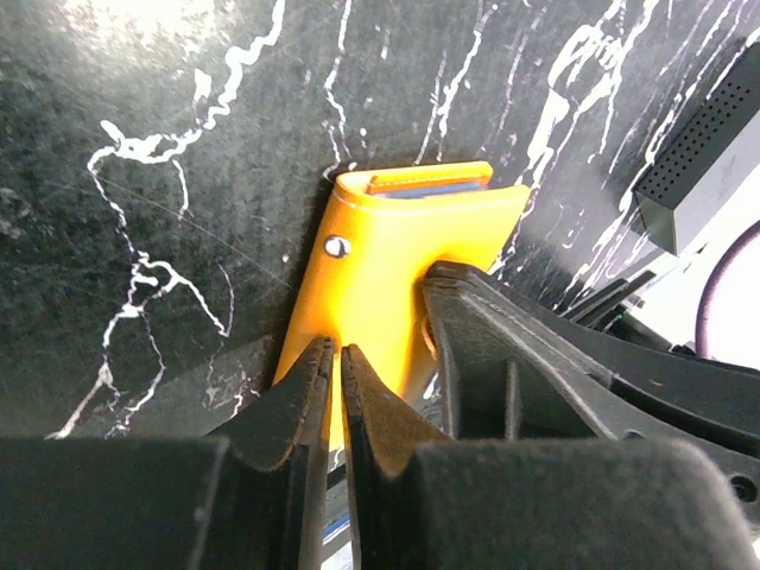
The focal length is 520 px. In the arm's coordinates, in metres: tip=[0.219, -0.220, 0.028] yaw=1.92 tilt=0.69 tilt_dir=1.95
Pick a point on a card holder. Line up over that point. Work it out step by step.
Card holder: at (406, 244)
Where the gripper would land: (301, 317)
Gap right in the picture ≈ 0.025 m
Gap up in the picture ≈ 0.028 m
Picture right, in the arm's axes = (cos(yaw), sin(yaw)) = (cos(1.92), sin(1.92)) = (-0.342, 0.940)
Picture up, in the arm's axes = (-sin(yaw), cos(yaw)) = (-0.940, -0.342)
Move = gap right × picture right + gap up × picture up = 0.025 × (-0.342, 0.940) + 0.028 × (-0.940, -0.342) = (-0.035, 0.014) m
New position = tip + move = (0.219, -0.220) + (-0.035, 0.014) = (0.184, -0.206) m
Distance to move = √((-0.035)² + 0.014²) = 0.038 m
Lined up before moving (within 0.02 m)? 0.038 ≥ 0.02, so no
